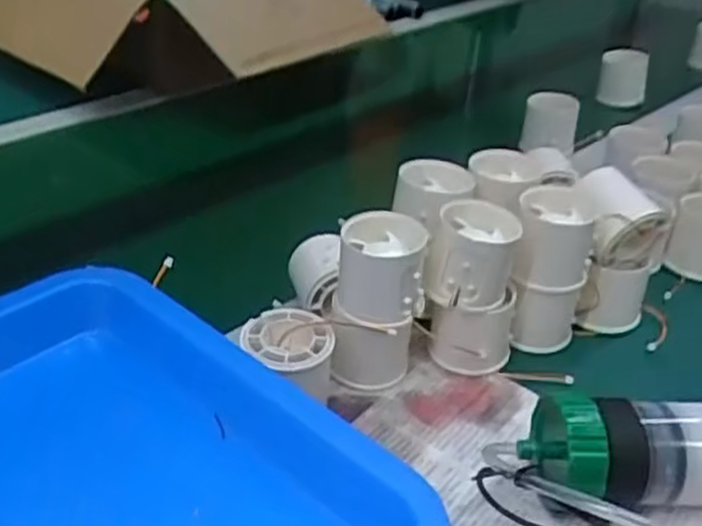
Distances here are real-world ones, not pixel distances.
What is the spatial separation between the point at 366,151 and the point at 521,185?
531 millimetres

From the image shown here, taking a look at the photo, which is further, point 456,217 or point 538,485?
point 456,217

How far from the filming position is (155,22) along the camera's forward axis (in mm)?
836

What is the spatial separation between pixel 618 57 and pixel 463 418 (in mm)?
621

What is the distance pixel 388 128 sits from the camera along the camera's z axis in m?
0.99

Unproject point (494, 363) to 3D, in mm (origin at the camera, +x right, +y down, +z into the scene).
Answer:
(94, 66, 504)

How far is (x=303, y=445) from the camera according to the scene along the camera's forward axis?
0.34 metres

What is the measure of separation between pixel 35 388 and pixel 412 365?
9.49 inches

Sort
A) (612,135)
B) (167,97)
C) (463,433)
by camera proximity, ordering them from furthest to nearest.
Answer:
(167,97), (612,135), (463,433)

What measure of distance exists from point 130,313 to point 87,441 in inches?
2.68

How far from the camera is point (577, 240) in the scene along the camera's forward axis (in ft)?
1.63

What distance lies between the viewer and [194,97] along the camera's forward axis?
2.903 ft

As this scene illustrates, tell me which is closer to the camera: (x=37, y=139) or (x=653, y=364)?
(x=653, y=364)

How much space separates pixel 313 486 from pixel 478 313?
0.615ft

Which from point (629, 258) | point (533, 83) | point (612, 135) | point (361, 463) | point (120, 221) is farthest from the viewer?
point (533, 83)

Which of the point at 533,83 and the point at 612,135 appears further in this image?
the point at 533,83

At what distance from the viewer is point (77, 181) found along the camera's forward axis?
0.95 m

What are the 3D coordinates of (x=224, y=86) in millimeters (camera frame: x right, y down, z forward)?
(-145, -202, 869)

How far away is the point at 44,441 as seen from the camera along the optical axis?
37.2 centimetres

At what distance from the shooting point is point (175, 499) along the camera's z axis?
0.36 meters

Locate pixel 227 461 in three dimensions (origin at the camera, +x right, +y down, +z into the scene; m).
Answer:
(-0.058, 0.094, 0.358)

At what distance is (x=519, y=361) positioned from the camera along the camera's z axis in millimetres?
540

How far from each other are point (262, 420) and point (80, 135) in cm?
65.4
